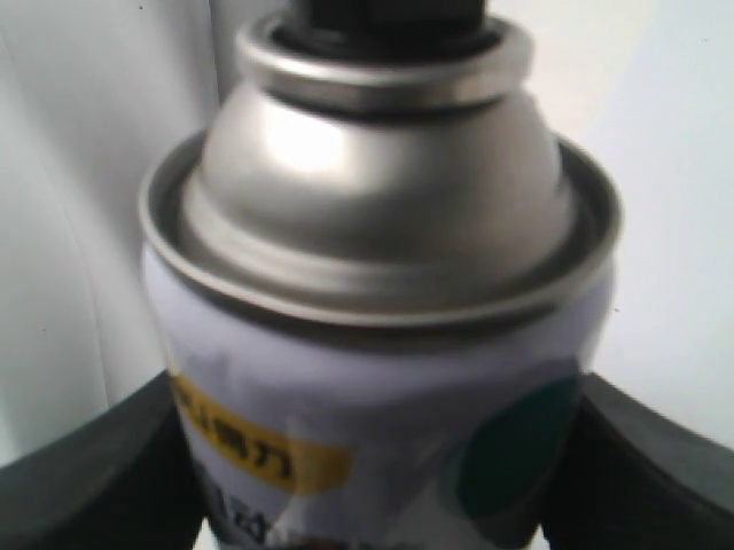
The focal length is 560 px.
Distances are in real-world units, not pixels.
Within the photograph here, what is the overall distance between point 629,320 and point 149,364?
0.784 m

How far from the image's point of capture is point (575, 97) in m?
0.229

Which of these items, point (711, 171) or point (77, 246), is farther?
point (77, 246)

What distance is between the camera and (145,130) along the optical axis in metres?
0.688

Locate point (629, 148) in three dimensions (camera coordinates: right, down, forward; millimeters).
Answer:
(95, -36, 204)

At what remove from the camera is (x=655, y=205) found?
0.634 feet

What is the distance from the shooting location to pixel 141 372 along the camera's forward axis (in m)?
0.847

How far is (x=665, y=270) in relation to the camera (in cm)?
18.7

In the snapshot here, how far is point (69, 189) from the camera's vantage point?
0.671 metres

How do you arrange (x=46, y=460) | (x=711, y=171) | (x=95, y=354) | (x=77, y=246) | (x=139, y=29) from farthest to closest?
(x=95, y=354) > (x=77, y=246) > (x=139, y=29) > (x=711, y=171) > (x=46, y=460)

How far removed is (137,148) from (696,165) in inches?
25.41

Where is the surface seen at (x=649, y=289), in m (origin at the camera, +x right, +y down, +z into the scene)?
(0.095, 0.013, 0.191)

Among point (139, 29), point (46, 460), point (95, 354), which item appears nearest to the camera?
point (46, 460)

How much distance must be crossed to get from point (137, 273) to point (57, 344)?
142 millimetres

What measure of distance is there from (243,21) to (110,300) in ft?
1.331

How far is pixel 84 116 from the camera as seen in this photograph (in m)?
0.644

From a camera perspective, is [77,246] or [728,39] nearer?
[728,39]

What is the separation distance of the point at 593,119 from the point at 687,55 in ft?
0.122

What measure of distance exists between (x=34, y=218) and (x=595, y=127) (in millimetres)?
658

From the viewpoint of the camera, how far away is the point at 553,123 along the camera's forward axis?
23.6 centimetres

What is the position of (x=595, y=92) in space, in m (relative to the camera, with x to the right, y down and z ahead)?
(0.090, -0.061, 0.221)

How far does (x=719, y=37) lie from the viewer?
0.603 ft

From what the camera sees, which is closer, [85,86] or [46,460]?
[46,460]
